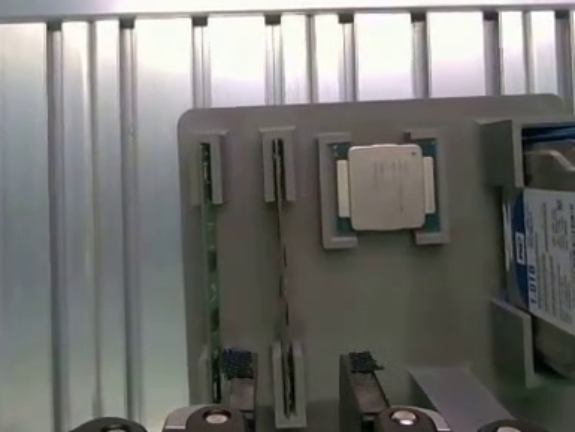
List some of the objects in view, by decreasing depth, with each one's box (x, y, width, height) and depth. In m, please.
gray plastic holder board: [179, 94, 393, 311], 0.309 m
green RAM stick: [200, 144, 23, 260], 0.291 m

